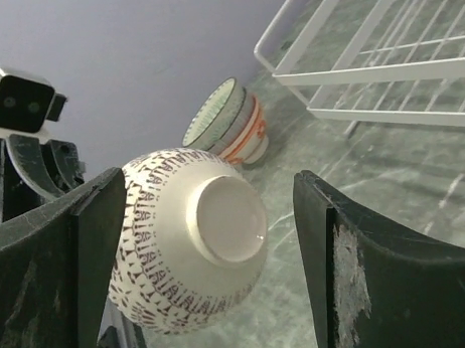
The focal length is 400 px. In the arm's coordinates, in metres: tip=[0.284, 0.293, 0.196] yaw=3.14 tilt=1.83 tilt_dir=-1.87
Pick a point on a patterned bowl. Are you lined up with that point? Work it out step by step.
Patterned bowl: at (191, 252)
Spot straight below the gripper: below the picture
Error right in the picture ≈ -0.057 m
Error up in the picture ≈ 0.023 m
Picture right, in the arm's axes = (cos(yaw), sin(yaw)) = (cos(3.14), sin(3.14)) = (-1.000, 0.002)
Picture up, in the arm's axes = (-sin(yaw), cos(yaw)) = (-0.002, -1.000)
Move = error right × picture right + error up × picture up = -0.057 × (-1.000, 0.002) + 0.023 × (-0.002, -1.000) = (0.057, -0.023) m
Target = tip + move = (0.284, 0.293) + (0.057, -0.023) = (0.341, 0.270) m
Distance to move = √(0.057² + (-0.023)²) = 0.061 m
Lined up (within 0.02 m)? 0.061 ≥ 0.02, so no
